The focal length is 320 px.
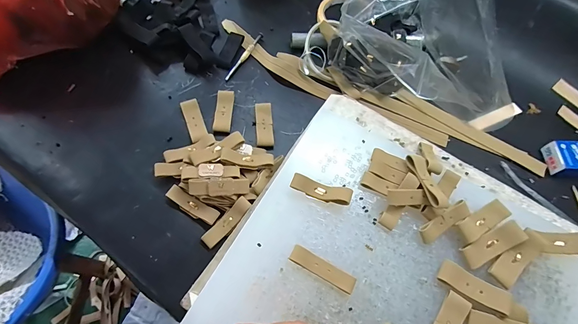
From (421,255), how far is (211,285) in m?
0.195

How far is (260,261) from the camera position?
0.933ft

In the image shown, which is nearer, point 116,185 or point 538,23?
point 116,185

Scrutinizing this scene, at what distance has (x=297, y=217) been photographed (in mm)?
305

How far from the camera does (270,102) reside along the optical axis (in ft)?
1.366

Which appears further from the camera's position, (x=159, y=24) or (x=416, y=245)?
(x=159, y=24)

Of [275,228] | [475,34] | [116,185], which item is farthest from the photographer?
[475,34]

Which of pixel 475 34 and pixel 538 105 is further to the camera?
pixel 475 34

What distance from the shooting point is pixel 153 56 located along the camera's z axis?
424mm

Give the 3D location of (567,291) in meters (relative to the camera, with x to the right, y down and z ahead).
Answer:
(0.259, 0.121, 0.294)

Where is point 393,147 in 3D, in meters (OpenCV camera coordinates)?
(0.114, -0.016, 0.344)

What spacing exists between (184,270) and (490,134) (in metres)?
0.416

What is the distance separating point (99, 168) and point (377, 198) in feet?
1.002

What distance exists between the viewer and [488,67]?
47.6 centimetres

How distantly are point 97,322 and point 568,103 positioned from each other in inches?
46.29

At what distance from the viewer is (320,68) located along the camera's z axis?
1.392 feet

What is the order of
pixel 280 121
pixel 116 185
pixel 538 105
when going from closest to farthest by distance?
1. pixel 116 185
2. pixel 280 121
3. pixel 538 105

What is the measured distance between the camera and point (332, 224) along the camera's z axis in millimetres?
305

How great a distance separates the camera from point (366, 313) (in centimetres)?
27.3

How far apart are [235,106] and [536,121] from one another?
41.5 centimetres

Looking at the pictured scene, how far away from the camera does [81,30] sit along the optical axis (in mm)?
383

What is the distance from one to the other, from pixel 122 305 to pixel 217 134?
2.610 feet

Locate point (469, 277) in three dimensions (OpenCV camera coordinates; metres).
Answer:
(0.162, 0.104, 0.284)
